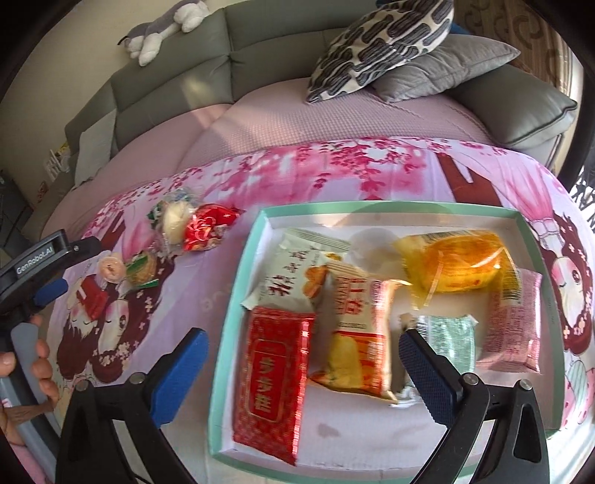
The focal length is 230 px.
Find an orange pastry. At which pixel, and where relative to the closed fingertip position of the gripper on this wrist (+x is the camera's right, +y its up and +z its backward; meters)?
(461, 264), offset (0.115, 0.035, -0.008)

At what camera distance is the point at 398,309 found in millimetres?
172

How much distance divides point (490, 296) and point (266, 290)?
0.199 meters

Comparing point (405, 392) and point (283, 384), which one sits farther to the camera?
point (283, 384)

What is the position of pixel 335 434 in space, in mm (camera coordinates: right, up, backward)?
(25, -126, -133)

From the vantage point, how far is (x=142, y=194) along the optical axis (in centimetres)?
38.3

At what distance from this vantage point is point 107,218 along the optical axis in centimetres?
37.1

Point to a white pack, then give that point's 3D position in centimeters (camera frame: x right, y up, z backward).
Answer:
(294, 276), at (-0.6, -1.1, -18.6)

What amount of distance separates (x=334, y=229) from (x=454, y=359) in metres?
0.162

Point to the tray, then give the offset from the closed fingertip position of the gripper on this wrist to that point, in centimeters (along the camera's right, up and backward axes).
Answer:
(238, 298), offset (-5.4, 0.7, -5.6)

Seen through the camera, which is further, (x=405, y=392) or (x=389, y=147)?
(x=389, y=147)

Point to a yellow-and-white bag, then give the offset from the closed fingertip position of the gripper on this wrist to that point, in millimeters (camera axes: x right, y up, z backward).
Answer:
[357,335], offset (33, -8, -2)

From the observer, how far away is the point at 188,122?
0.642 m

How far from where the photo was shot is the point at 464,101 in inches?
13.03

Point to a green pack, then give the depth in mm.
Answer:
[450,331], 129 mm

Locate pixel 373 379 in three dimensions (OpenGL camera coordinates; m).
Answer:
(0.043, -0.069, -0.119)

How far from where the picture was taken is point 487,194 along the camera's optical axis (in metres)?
0.215

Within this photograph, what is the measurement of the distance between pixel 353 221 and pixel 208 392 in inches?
8.38

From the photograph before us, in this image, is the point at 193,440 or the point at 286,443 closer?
the point at 286,443

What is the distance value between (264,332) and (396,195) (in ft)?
0.664

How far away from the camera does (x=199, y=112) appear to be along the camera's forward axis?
26.93 inches

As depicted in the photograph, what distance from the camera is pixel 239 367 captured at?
0.167m

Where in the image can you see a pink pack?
[513, 324]
